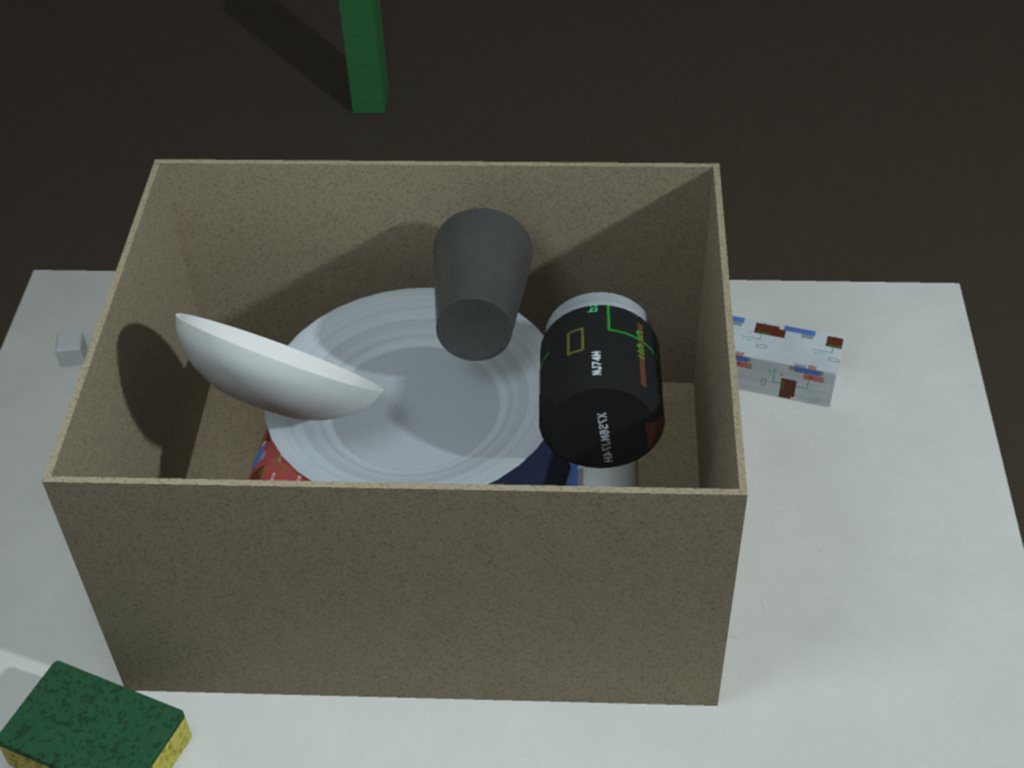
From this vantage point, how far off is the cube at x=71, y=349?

About 46.9 inches.

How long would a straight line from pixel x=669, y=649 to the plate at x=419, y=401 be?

My estimate is 9.6 inches.

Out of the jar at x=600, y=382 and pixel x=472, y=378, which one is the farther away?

Pixel x=472, y=378 is the more distant one.

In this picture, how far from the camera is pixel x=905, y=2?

It's roughly 117.1 inches from the lens.

